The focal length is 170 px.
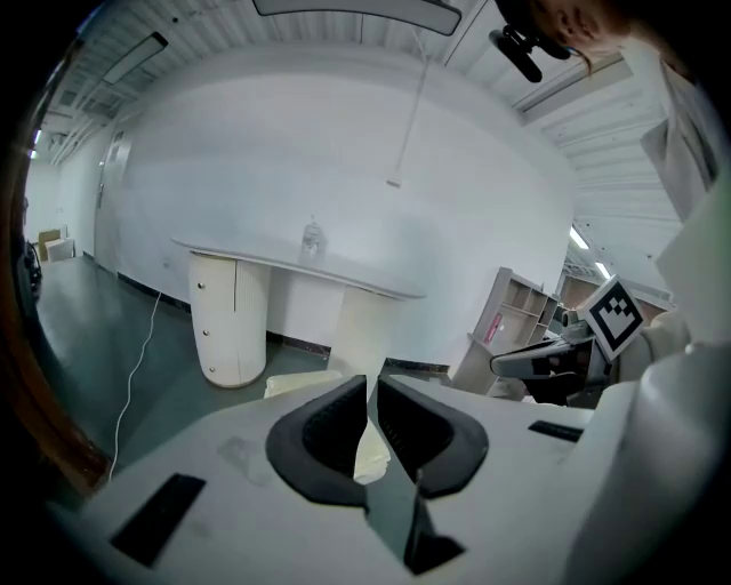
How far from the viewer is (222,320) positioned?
58.8 cm

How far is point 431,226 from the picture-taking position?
1.038 m

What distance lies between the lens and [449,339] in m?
1.278

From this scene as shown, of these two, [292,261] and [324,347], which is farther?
[324,347]

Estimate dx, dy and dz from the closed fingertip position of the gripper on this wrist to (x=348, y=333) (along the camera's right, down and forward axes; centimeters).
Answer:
(-8.9, 11.9, 59.3)

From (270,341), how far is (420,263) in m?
1.203

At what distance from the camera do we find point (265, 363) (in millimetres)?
931

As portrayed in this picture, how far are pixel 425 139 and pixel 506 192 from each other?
0.733 m

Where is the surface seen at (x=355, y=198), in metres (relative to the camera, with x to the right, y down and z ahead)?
(-0.076, -0.563, 0.960)

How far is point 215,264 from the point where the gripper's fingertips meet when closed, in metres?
0.713

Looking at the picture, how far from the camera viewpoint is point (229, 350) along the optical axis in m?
0.641

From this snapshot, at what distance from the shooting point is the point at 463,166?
940mm

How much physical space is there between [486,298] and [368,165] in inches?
50.39

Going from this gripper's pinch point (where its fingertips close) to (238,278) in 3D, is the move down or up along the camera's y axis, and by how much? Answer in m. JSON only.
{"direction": "up", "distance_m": 0.107}

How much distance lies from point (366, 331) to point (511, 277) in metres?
1.143

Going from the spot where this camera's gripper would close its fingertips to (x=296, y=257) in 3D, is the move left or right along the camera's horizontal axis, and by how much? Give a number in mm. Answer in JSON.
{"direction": "left", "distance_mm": 306}

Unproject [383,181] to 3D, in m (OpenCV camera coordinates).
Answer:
(0.090, -0.675, 0.943)

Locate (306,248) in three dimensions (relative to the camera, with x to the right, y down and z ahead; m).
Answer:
(-0.319, -0.224, 0.848)

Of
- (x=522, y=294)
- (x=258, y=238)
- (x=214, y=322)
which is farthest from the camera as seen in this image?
(x=522, y=294)

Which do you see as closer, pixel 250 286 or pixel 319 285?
pixel 250 286

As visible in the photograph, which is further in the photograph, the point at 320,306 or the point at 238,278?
the point at 320,306

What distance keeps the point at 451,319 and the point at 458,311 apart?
0.263 feet

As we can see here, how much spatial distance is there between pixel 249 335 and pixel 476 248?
1.490 m

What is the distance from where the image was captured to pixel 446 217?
1029 millimetres

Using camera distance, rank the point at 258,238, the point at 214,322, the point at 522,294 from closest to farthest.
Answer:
1. the point at 214,322
2. the point at 258,238
3. the point at 522,294

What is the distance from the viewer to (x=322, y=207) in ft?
3.140

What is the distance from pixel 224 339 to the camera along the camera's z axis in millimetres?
617
